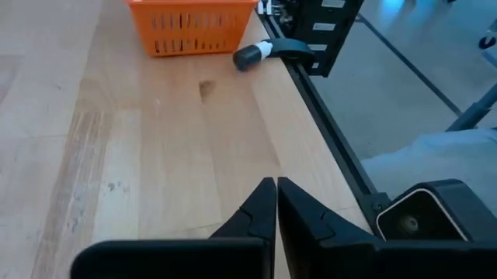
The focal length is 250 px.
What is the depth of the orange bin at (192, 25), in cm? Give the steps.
Actual size ≈ 9.7 cm
Opposite edges: (136, 28), (245, 28)
Size in pixels = 245 - 136 = 109 px
Depth = focal length * actual size / size in pixels = 250 * 9.7 / 109 = 22.2 cm
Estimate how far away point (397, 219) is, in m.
0.137
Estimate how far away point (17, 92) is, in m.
0.188
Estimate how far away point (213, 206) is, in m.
0.154
